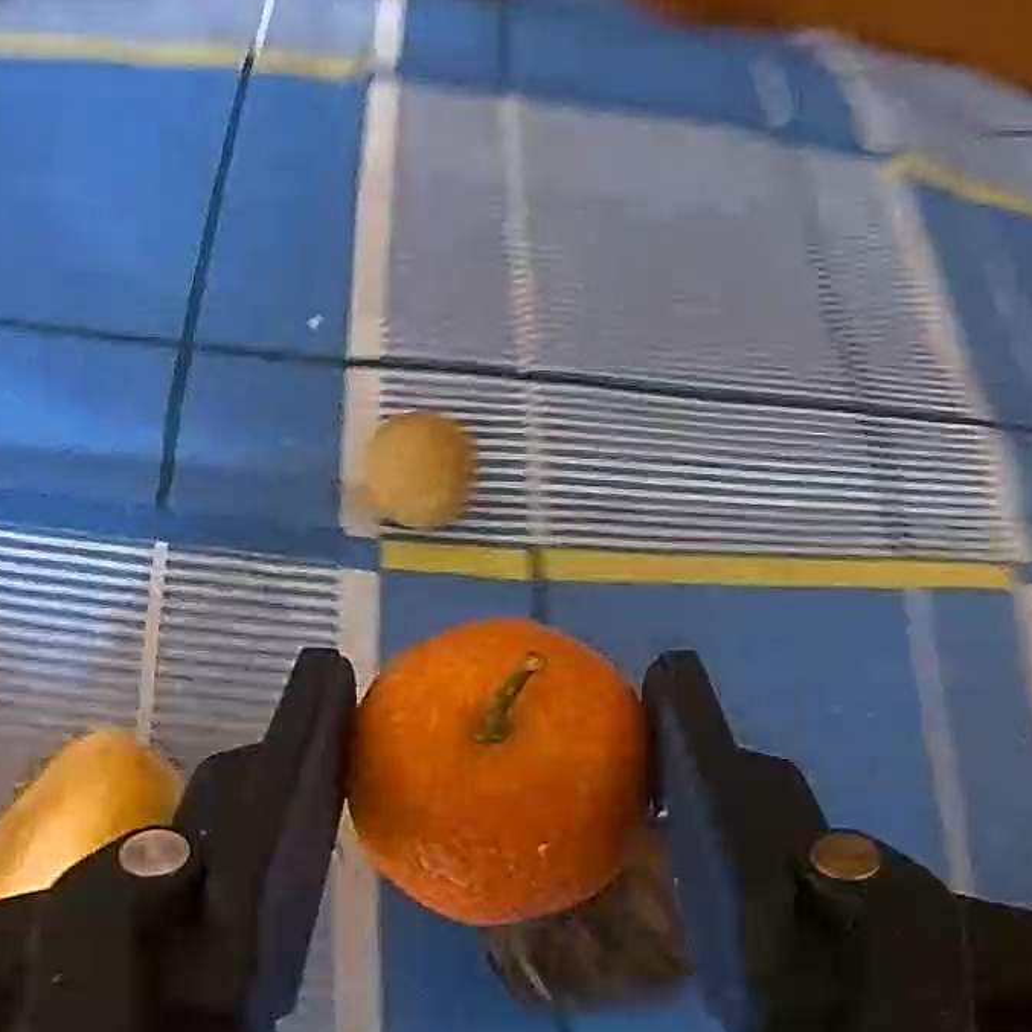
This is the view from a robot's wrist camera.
In the image, the small tan fruit at x=419, y=468 is, relative to the yellow fruit at x=76, y=816, on the right.
Pushing the yellow fruit at x=76, y=816 to the small tan fruit at x=419, y=468 moves it, in depth from the camera, farther
Vertical direction of the yellow fruit at x=76, y=816 from the small tan fruit at x=419, y=468 in the frame: down
